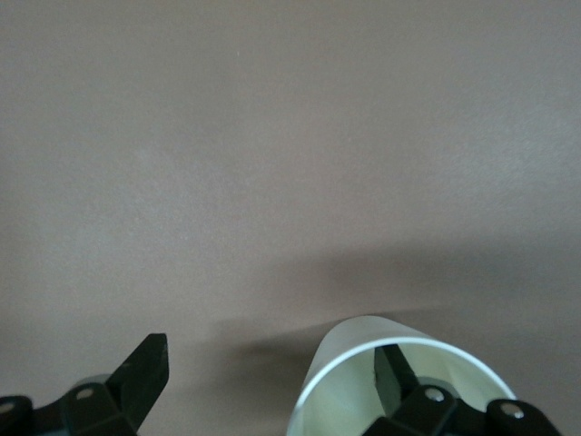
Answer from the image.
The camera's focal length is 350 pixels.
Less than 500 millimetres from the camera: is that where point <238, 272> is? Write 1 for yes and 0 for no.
1

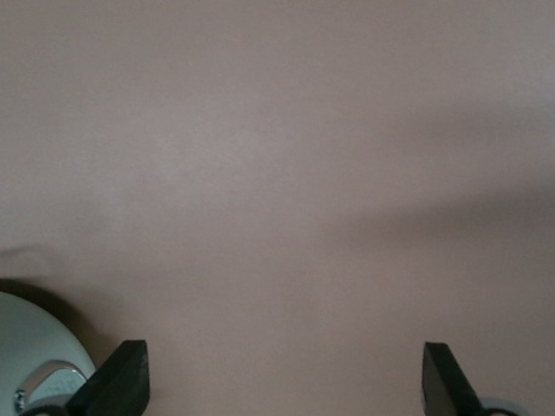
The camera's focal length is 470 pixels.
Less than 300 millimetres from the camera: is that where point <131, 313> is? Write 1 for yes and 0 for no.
0

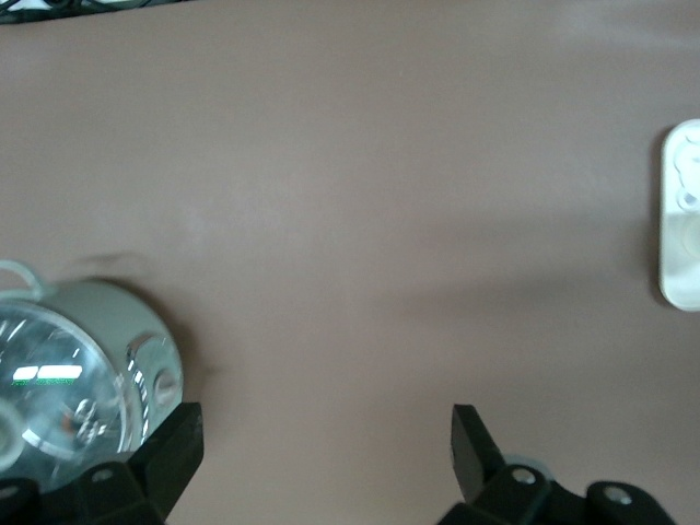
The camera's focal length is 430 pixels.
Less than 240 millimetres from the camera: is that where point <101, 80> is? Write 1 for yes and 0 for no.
0

